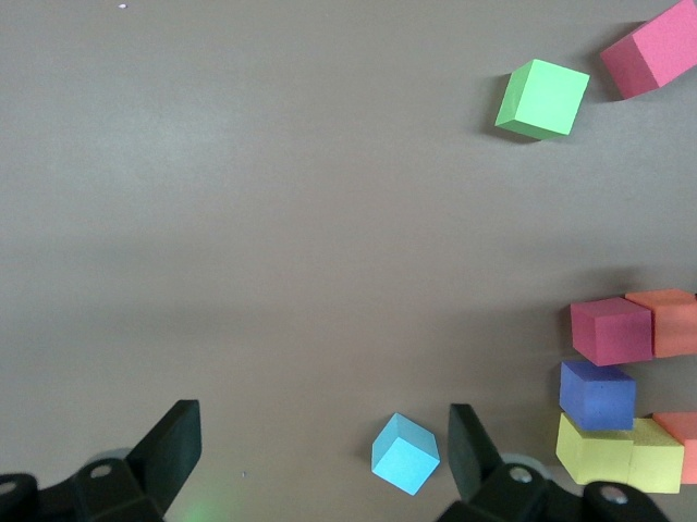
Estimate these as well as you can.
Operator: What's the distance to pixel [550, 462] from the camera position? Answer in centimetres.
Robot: Looks like 56.7cm.
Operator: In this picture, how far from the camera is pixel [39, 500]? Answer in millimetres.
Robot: That's 103mm.
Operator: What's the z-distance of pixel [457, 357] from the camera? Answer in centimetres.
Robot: Depth: 54.5cm.
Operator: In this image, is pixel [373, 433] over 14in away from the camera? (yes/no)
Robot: Yes
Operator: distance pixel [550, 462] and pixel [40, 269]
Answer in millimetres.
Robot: Approximately 726mm.
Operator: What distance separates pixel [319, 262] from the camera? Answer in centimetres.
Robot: Looks like 52.9cm.
